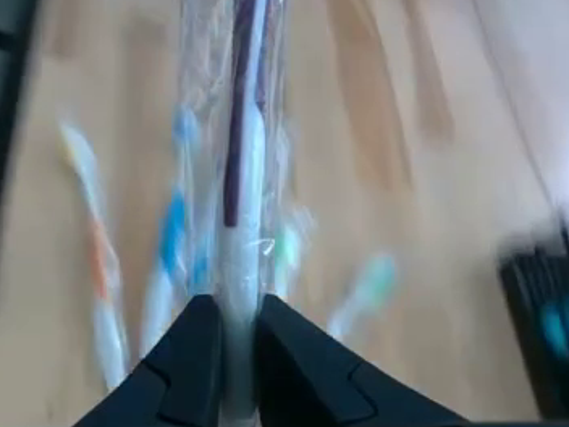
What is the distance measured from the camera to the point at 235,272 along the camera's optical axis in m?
0.102

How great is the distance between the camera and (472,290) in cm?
35.7

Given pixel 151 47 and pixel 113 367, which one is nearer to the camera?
pixel 113 367

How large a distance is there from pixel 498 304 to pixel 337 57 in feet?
0.714

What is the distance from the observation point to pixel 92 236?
29.8 centimetres

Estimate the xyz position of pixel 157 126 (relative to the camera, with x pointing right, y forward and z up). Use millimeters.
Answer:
(-87, 352, 59)

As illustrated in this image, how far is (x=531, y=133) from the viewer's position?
1.463 feet

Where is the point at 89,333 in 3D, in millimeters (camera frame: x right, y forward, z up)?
(-105, 270, -65)

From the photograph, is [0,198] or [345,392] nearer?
[345,392]

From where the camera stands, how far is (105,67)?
36.6 cm

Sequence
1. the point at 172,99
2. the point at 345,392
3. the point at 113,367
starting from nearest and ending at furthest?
1. the point at 345,392
2. the point at 113,367
3. the point at 172,99

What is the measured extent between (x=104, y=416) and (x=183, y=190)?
0.280 meters

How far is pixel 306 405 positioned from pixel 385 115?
0.365 meters

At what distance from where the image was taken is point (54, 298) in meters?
0.274

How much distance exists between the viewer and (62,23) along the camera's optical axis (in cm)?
37.6

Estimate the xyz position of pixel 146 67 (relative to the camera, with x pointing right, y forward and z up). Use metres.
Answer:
(-0.101, 0.376, 0.107)

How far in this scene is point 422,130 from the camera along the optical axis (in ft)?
1.373

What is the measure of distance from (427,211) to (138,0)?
270 mm

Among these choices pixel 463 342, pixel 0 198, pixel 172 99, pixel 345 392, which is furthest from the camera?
pixel 172 99

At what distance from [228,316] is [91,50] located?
331 millimetres

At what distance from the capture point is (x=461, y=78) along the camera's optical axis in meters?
0.460

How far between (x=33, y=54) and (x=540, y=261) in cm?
36.2
